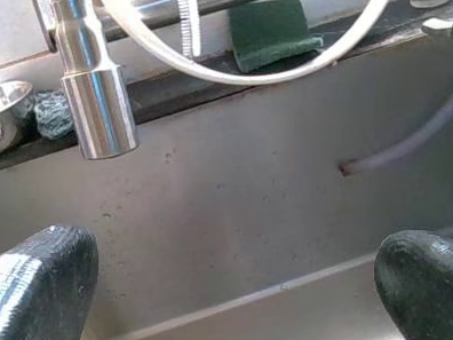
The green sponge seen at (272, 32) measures 0.062 metres across.
